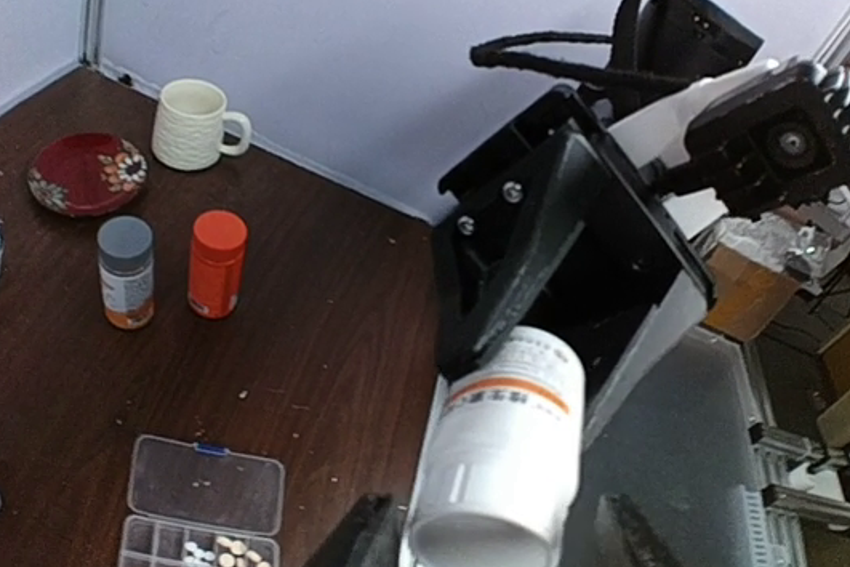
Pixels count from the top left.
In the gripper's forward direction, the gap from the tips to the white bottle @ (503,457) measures 0.2 in.
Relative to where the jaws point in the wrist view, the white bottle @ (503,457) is 0.5 in up.
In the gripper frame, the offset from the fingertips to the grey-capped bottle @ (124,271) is 12.7 in to the left, 3.8 in down and 11.0 in forward.
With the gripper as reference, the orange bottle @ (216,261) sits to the left.
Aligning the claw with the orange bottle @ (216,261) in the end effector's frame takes 10.2 in to the left and 4.5 in down.
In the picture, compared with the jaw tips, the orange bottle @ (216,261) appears higher.
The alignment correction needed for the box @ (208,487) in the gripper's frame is 9.6 in to the left and 10.2 in down.
